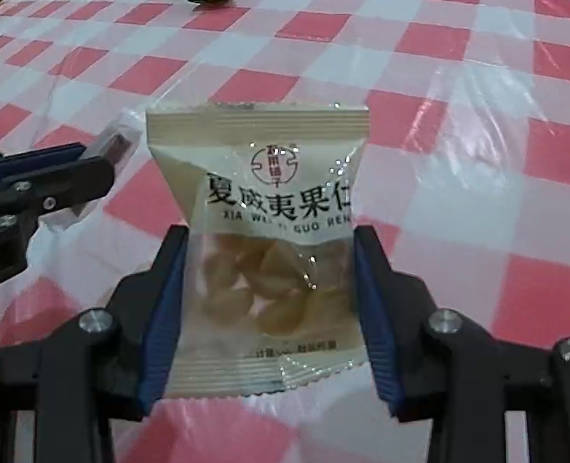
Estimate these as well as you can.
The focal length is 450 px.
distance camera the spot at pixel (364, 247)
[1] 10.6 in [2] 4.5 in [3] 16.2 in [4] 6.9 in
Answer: 2
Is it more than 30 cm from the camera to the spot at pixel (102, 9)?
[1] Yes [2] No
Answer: 1
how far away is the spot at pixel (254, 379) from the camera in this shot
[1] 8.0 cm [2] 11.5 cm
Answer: 2
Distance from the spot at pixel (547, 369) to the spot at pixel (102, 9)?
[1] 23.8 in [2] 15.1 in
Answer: 1
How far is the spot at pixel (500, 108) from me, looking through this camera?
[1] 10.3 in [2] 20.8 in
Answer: 1
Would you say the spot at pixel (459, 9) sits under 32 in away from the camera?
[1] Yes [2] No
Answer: 1
